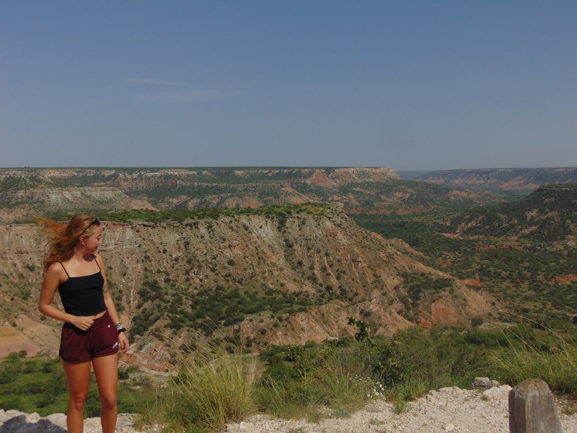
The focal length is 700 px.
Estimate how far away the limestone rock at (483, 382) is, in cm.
610.0
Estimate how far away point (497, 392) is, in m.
5.745
